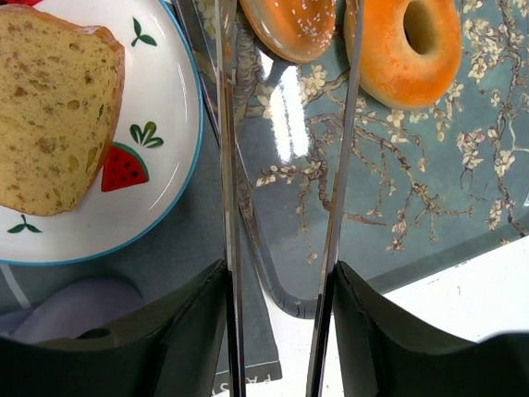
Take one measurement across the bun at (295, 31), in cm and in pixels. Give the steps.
Physical span ≈ 5.0 cm
Opposite edges: (254, 31), (333, 31)
Apparent span = 333 − 254 = 79 px
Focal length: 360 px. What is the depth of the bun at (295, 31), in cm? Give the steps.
Distance = focal length × physical span / apparent span = 360 × 5.0 / 79 = 22.8 cm
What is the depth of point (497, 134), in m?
0.33
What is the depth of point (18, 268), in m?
0.25
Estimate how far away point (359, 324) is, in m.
0.09
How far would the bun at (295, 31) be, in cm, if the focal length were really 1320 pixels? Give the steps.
Distance = focal length × physical span / apparent span = 1320 × 5.0 / 79 = 83.5 cm
